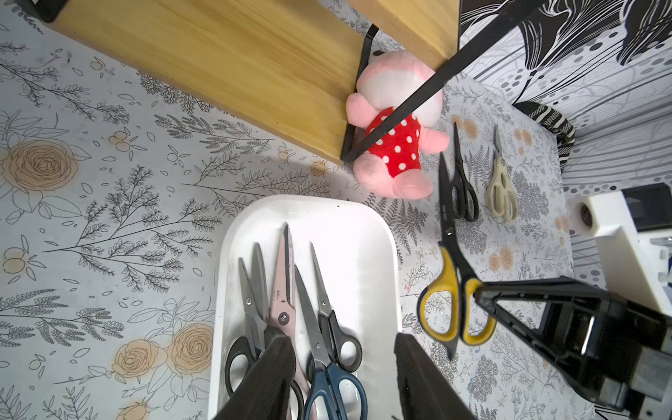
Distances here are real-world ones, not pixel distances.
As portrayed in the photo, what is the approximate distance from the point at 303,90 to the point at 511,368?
52.9 centimetres

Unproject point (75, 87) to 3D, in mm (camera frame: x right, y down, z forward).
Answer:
(-228, -99, 203)

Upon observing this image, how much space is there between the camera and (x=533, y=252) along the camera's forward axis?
500 mm

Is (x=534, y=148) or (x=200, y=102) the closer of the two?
(x=200, y=102)

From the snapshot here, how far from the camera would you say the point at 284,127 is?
275 millimetres

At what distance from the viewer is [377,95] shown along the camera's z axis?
29.1 cm

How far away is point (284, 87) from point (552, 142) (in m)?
0.739

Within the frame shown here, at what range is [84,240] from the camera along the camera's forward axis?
18.9 cm

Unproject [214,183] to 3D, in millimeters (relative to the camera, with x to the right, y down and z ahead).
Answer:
(-128, -26, 240)

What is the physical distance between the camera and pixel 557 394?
0.450 meters

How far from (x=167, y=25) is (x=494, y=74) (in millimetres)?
589

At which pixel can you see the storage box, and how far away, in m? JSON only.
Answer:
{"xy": [349, 232], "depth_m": 0.281}

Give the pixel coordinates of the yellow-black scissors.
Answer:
[447,232]

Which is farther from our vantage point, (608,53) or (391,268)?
(608,53)

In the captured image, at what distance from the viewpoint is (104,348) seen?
0.603 ft

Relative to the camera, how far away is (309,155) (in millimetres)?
295

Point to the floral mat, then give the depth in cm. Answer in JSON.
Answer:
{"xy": [127, 218], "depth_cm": 20.4}

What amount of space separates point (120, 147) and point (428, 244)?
1.239 ft

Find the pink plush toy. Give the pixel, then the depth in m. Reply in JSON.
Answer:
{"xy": [392, 146], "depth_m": 0.276}

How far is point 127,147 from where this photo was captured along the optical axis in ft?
0.696
